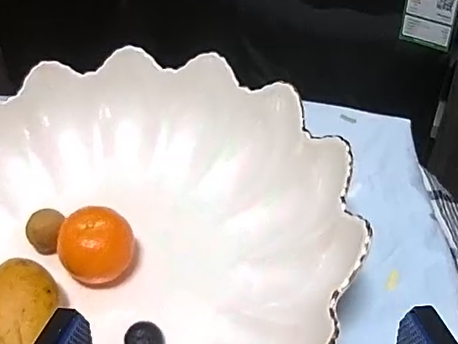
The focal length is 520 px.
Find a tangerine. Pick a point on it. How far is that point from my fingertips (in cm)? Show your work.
Where the fingertips would meet: at (247, 319), depth ≈ 12.9 cm
Tangerine: at (93, 236), depth ≈ 27.5 cm
Ahead = object depth − fingertip depth = 27.5 − 12.9 = 14.6 cm
Right of the fingertips ≈ -8.3 cm
Down from the fingertips ≈ -0.4 cm
Straight-line distance = √(ahead² + right² + down²) = √(14.6² + (-8.3)² + (-0.4)²) = 16.8 cm
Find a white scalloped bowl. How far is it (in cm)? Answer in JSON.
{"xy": [252, 243], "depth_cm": 30.9}
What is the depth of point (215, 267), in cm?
30.2
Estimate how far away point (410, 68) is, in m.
0.436
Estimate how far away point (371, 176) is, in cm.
34.8
